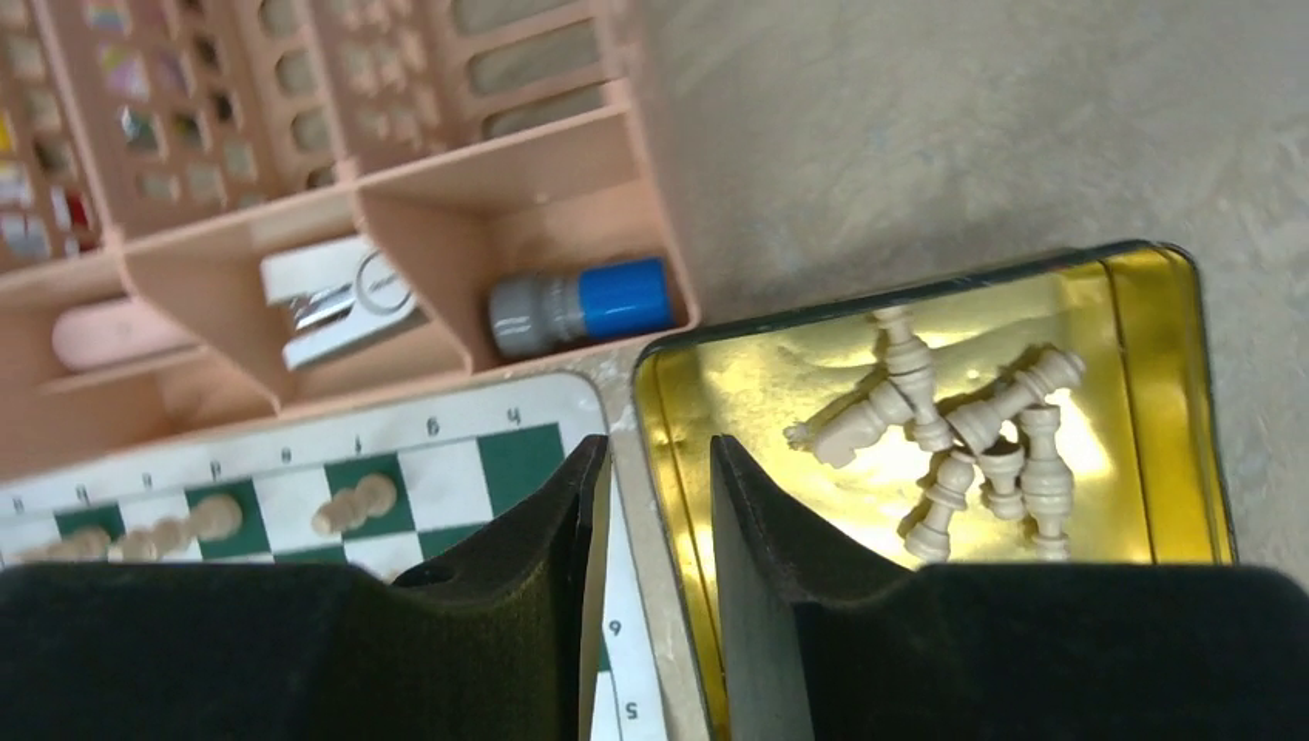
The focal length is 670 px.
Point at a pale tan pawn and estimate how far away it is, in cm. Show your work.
Position in the image: (361, 502)
Endpoints: (312, 528), (394, 485)
Span in pixels = √((394 − 312)² + (528 − 485)²) = 93 px
Physical span ≈ 3.7 cm
Distance = focal length × physical span / span in pixels = 670 × 3.7 / 93 = 26.7 cm
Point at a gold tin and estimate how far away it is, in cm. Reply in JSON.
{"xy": [752, 377], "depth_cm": 26.1}
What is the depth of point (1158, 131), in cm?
23.4
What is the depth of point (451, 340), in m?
0.228
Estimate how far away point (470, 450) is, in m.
0.284
